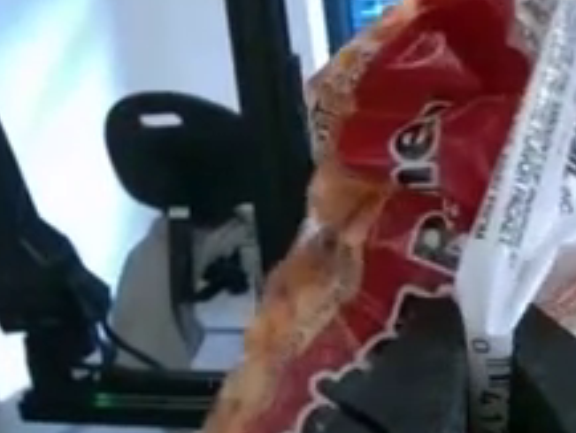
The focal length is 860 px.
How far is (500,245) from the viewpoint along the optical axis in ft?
0.317

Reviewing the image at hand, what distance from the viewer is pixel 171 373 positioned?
814 mm

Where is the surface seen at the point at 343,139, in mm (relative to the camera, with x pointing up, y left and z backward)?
(11, -8, -125)

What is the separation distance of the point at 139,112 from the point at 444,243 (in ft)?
5.943

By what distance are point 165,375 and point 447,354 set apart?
2.444ft

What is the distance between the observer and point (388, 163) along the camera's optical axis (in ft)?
0.393

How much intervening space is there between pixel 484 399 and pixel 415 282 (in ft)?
0.080

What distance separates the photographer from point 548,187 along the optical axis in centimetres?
9.9

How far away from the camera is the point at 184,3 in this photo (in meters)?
3.536

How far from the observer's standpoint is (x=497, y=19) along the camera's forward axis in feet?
0.379

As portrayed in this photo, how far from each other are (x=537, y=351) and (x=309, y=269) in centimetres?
4.7

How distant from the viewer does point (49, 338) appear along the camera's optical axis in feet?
2.676

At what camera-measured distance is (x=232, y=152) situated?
5.720 ft

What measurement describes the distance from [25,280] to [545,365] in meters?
0.733

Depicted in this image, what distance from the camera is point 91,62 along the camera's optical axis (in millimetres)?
3332

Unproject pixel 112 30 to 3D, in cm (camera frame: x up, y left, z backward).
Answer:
(71.2, 65.4, -337.4)

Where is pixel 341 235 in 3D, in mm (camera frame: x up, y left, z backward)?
(-3, -8, -123)

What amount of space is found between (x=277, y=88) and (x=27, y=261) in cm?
27.4
